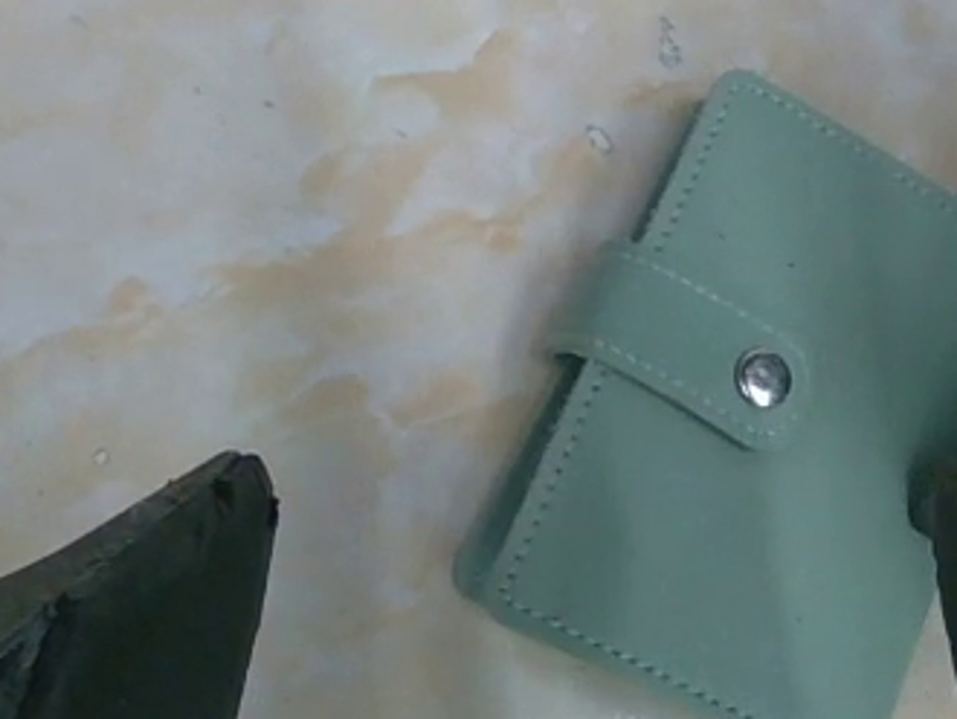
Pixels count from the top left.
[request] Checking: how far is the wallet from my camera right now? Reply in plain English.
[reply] I'd estimate 0.210 metres.
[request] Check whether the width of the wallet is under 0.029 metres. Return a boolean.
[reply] false
